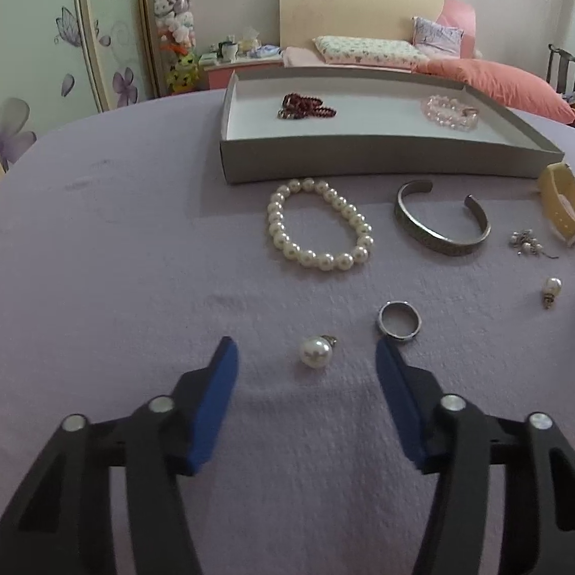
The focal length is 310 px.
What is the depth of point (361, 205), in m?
0.201
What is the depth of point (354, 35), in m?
1.689
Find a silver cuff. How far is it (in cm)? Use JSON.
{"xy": [415, 227], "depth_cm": 18.0}
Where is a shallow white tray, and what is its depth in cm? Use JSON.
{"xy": [367, 142], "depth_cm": 19.9}
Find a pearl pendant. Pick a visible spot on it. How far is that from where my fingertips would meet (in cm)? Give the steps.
Where the fingertips would meet: pixel (307, 349), depth ≈ 13.1 cm
Pearl pendant: pixel (316, 349), depth ≈ 12.5 cm
Ahead = object depth − fingertip depth = 12.5 − 13.1 = -0.6 cm
Right of the fingertips ≈ 0.3 cm
Down from the fingertips ≈ -0.1 cm
Straight-line distance = √(ahead² + right² + down²) = √((-0.6)² + 0.3² + (-0.1)²) = 0.7 cm
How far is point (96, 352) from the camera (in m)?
0.127
